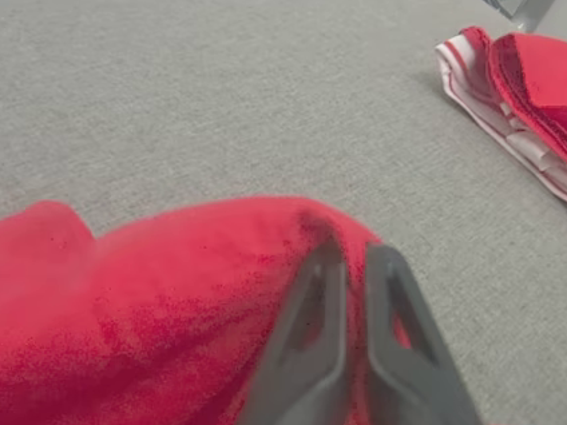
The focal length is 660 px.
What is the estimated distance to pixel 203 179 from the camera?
280mm

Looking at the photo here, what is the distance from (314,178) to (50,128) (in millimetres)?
111

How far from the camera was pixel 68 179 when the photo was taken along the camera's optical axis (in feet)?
0.856

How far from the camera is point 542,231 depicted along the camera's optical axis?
12.79 inches

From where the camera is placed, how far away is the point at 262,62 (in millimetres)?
361

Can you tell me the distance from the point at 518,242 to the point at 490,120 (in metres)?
0.092

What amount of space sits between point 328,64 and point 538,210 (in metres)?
0.143

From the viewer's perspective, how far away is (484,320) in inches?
10.69

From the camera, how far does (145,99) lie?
1.018 feet

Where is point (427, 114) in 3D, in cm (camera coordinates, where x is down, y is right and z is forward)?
(-5.6, 8.1, 36.6)

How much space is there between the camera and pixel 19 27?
1.092 feet

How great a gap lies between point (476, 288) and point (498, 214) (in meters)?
0.058

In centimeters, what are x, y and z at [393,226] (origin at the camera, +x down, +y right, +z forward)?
(0.6, 4.9, 29.3)

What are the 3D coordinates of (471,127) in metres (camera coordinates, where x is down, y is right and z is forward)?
(-0.050, 0.109, 0.373)

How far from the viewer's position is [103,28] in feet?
1.149

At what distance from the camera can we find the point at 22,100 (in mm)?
288
